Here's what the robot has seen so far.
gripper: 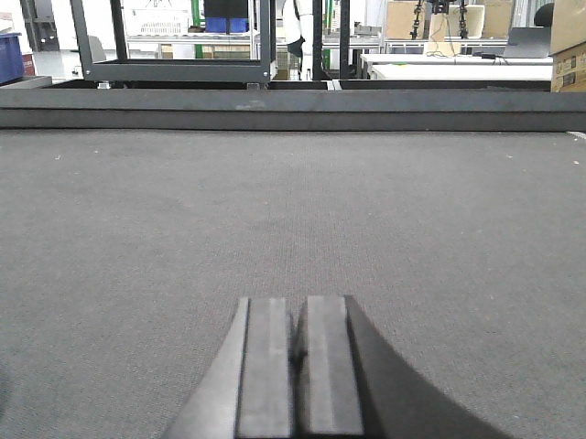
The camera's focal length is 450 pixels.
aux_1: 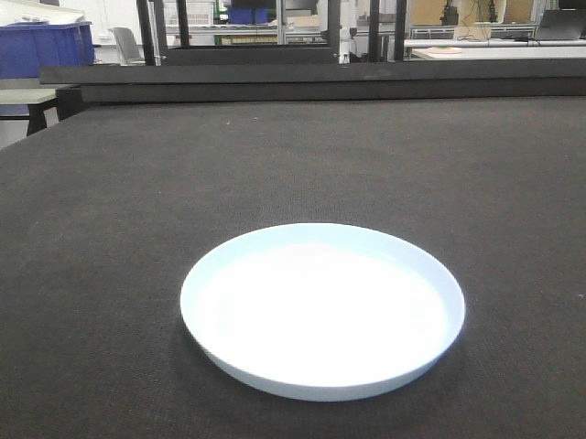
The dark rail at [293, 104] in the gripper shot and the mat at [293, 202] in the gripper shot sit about 37.1 cm from each other.
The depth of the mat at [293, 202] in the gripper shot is 59.4 cm.
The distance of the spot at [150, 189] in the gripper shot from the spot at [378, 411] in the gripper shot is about 60.8 cm.
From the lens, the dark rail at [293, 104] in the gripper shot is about 90.7 cm away.
